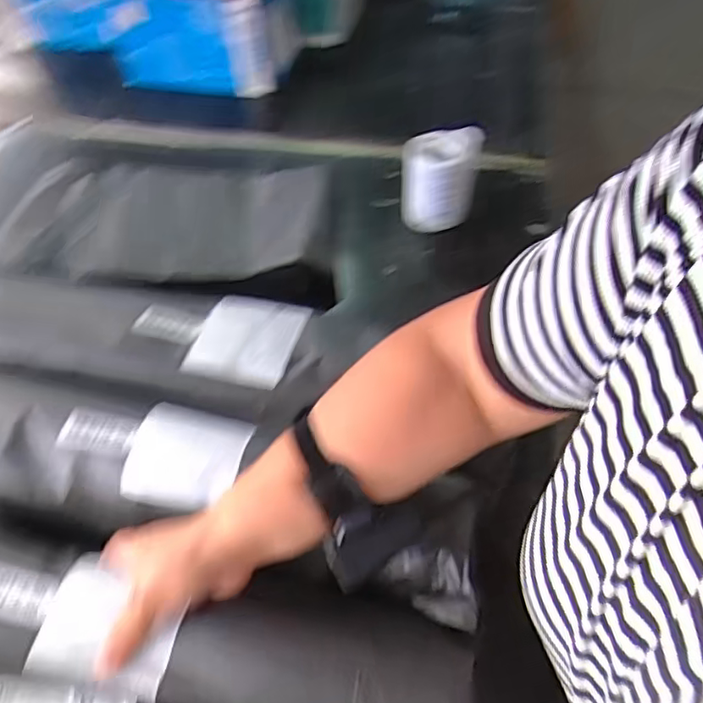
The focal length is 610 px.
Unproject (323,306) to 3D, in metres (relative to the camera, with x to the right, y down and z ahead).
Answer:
(-0.033, -0.053, 0.716)

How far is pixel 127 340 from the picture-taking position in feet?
2.045

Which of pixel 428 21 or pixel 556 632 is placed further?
pixel 428 21

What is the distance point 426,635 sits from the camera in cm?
44.8

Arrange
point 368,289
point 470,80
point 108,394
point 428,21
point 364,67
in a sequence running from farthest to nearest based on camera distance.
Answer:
point 428,21, point 364,67, point 470,80, point 368,289, point 108,394

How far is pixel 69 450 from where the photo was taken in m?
0.532

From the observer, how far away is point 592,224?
1.063ft

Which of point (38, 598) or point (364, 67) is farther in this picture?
point (364, 67)

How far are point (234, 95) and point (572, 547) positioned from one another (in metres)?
0.916

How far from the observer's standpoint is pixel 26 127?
100.1 cm

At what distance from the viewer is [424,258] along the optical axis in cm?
77.4

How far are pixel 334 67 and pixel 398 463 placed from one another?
893mm

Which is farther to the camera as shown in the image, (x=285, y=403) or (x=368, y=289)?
(x=368, y=289)

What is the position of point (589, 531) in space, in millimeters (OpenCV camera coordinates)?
(118, 89, 300)

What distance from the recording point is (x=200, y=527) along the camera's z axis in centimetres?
43.3

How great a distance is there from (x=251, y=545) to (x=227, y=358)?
0.736 feet

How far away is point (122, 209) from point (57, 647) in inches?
22.23

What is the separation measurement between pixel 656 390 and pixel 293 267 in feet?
1.663

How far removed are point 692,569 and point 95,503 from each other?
454 mm

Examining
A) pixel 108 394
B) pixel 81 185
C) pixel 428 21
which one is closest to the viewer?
pixel 108 394

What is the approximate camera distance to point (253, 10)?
0.895 m

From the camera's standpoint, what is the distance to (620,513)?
281 mm

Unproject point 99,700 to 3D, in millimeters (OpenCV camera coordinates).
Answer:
(-172, 237, 414)
